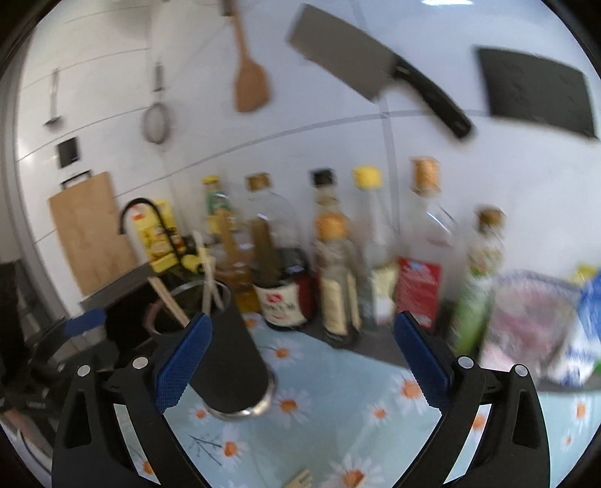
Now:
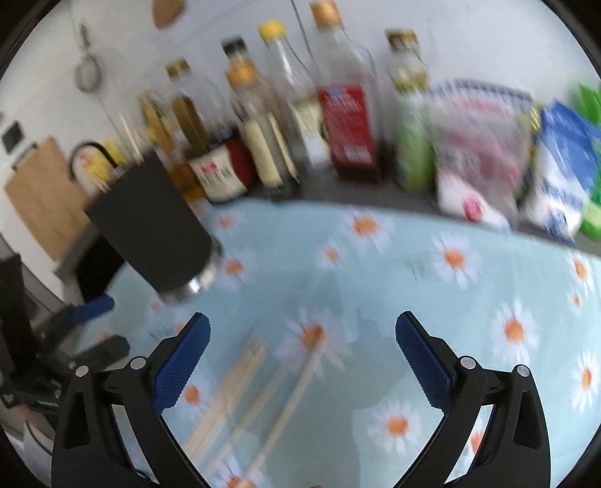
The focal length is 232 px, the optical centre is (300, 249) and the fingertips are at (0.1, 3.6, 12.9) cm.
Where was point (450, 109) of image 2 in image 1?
[511, 297]
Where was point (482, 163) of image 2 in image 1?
[522, 344]
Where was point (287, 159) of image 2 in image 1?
[354, 314]
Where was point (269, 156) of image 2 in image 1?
[340, 312]
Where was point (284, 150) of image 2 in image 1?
[354, 306]
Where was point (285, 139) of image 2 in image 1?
[357, 296]
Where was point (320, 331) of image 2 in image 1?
[361, 477]
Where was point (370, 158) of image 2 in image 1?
[430, 324]
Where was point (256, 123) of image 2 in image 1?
[335, 280]
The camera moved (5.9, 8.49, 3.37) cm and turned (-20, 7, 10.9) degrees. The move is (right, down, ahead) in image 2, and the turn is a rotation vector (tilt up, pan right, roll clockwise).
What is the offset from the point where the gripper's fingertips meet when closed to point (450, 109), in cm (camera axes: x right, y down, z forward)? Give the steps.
In image 1: (511, 297)
Lens distortion: too large to triangulate
Estimated depth ≈ 16.3 cm
Right of the camera ≈ 15.0 cm
Down from the camera ≈ -14.0 cm
From the fingertips = (right, down, depth) - fingertips = (15.0, -14.0, 16.3) - (0.1, 3.6, 12.9) = (14.9, -17.6, 3.4) cm
Between the fingers? no
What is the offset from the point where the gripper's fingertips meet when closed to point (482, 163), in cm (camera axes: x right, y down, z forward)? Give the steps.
In image 1: (522, 344)
Lens distortion: too large to triangulate
Estimated depth ≈ 16.9 cm
Right of the camera ≈ 18.6 cm
Down from the camera ≈ -8.8 cm
From the fingertips = (right, down, depth) - fingertips = (18.6, -8.8, 16.9) - (0.1, 3.6, 12.9) = (18.5, -12.4, 4.0) cm
Between the fingers? no
